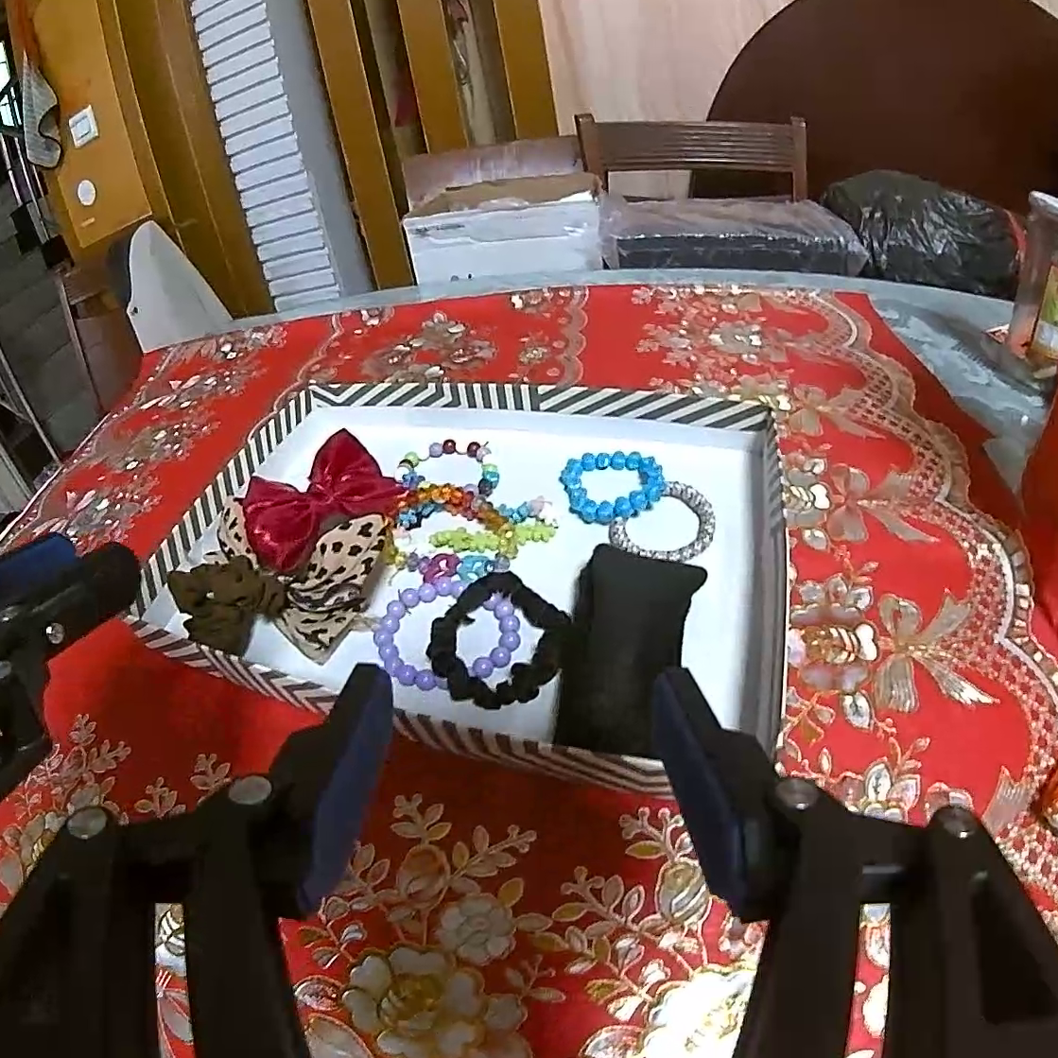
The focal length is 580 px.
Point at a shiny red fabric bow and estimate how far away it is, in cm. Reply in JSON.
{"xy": [283, 519], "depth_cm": 31.0}
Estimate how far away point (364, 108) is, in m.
0.88
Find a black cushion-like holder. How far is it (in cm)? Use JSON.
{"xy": [629, 600], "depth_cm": 23.1}
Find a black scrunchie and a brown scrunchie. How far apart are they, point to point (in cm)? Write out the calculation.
Black scrunchie: at (529, 677), depth ≈ 24.6 cm
Brown scrunchie: at (219, 600), depth ≈ 26.3 cm
Difference in the image plane ≈ 15.8 cm
Depth difference = 26.3 - 24.6 = 1.7 cm
Total distance = sqrt(difference in the image plane^2 + depth difference^2) = sqrt(15.8^2 + 1.7^2) = 15.9 cm
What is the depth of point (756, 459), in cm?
32.7
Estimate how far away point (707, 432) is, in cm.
33.9
